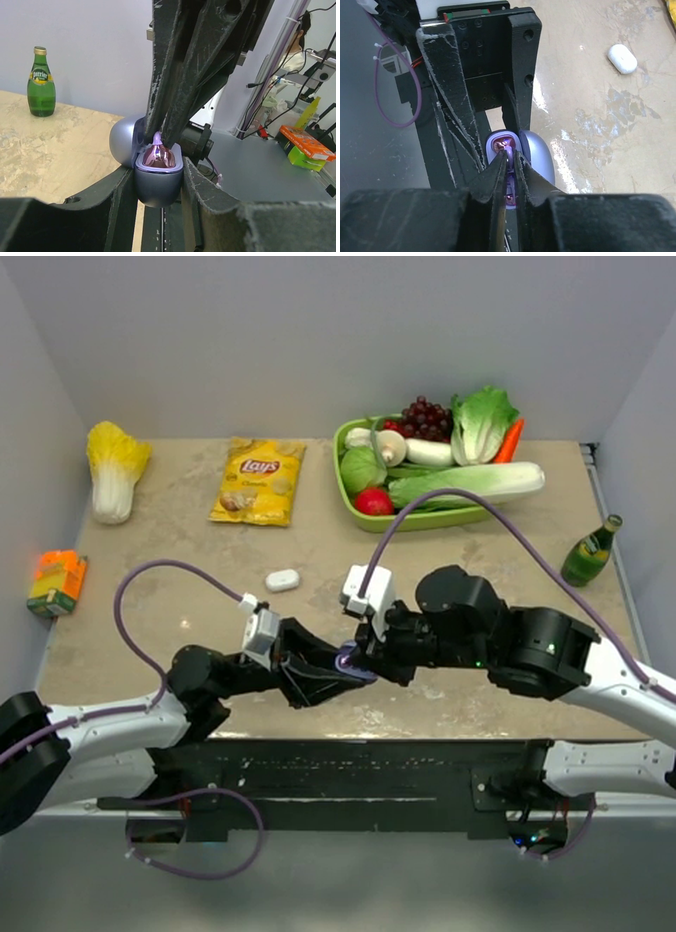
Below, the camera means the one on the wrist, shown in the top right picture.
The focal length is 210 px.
Q: Is the spot at 371,87 more distant from the camera than 19 centimeters? Write 1 for yes and 0 for no.
A: 1
Q: What is the depth value of the spot at 433,206? A rough figure will do.
A: Approximately 4 centimeters
Q: What's the camera's distance to the lilac earbud @ 508,156? A rough figure will do.
A: Approximately 15 centimeters
Q: In terms of distance from the camera, does the spot at 611,145 exceed the spot at 422,31? Write 1 for yes and 0 for no.
A: 1
Q: Is the spot at 481,119 less than 26 centimeters out from the lens? Write 1 for yes and 0 for no.
A: 0
Q: How far does the camera sit from the spot at 463,51? A rough figure will do.
A: Approximately 15 centimeters
Q: Estimate the real-world distance between the spot at 611,145 and the lilac earbud @ 508,156. A rough figure will do.
A: Approximately 34 centimeters
